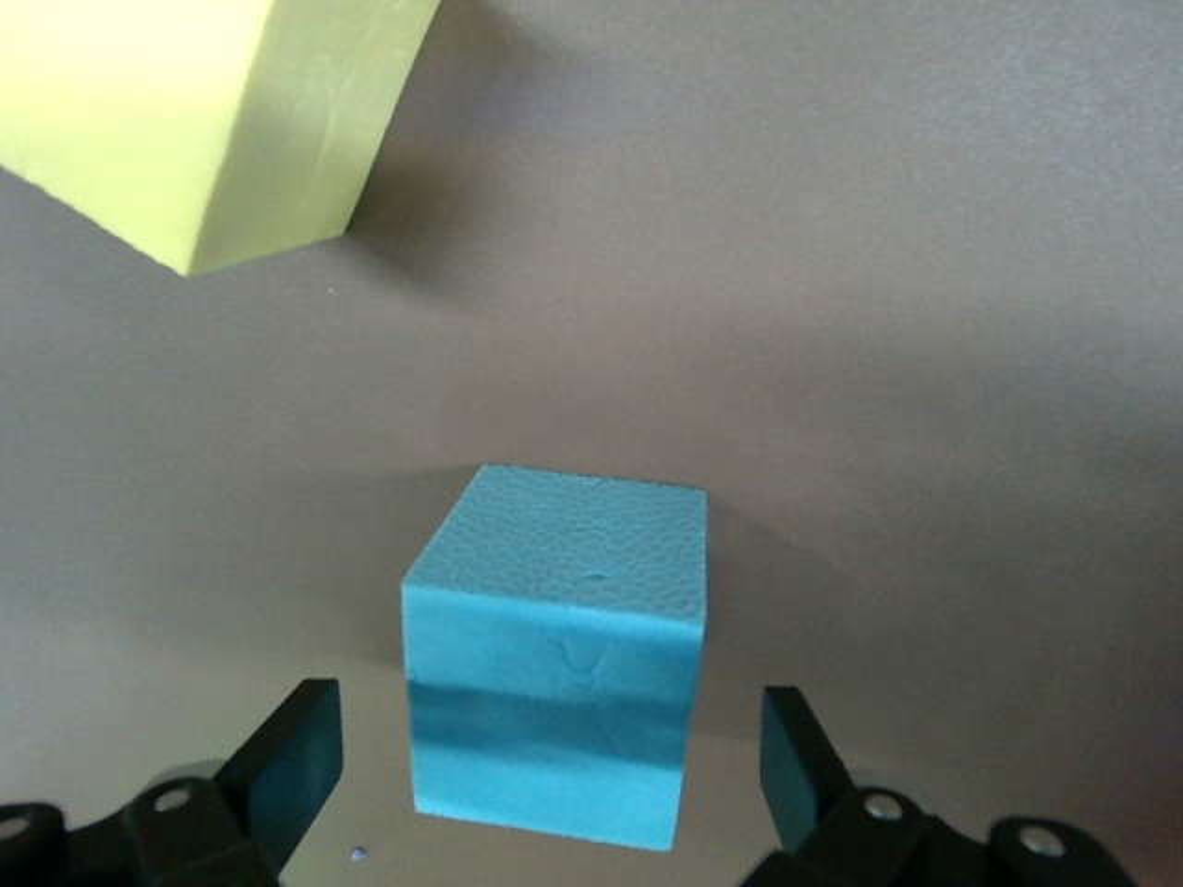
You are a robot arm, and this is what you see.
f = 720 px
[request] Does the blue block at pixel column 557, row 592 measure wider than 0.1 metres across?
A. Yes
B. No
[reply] B
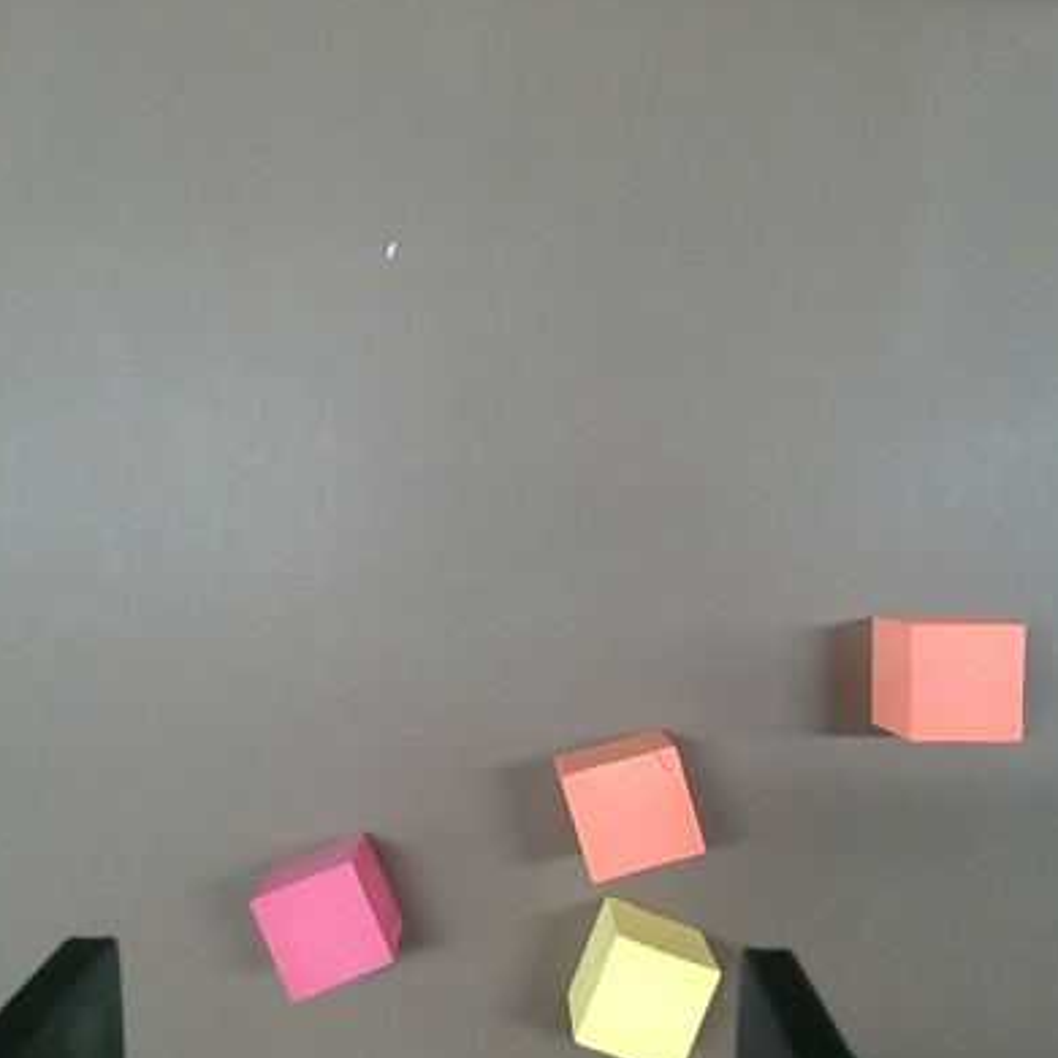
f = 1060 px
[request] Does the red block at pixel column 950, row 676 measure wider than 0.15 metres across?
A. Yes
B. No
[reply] B
